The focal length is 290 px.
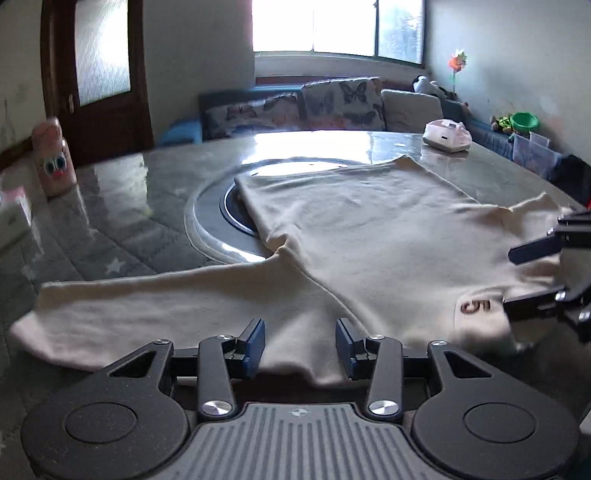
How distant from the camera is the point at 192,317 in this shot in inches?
7.07

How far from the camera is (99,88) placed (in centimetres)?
168.3

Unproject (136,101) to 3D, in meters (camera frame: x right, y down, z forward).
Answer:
(-1.191, -1.064, 1.733)

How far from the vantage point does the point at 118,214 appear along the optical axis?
0.320m

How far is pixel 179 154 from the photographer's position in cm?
53.2

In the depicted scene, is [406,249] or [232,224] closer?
[406,249]

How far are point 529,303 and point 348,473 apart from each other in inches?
7.66

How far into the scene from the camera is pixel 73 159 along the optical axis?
175.6 centimetres

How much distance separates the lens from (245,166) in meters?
0.444

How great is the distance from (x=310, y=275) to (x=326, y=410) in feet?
0.478

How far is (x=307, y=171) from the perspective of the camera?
1.348 ft

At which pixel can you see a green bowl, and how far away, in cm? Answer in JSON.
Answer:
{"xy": [524, 120], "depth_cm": 161.6}

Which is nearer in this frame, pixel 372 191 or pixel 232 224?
pixel 232 224

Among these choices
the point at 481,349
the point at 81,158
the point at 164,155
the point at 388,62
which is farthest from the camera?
the point at 388,62

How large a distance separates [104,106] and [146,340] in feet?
7.694

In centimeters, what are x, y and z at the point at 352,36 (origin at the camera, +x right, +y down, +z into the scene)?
(58.1, -214.5, 240.5)

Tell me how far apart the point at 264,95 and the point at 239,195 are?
1697 millimetres

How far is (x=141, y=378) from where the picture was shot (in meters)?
0.064

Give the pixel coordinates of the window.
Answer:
(337, 20)
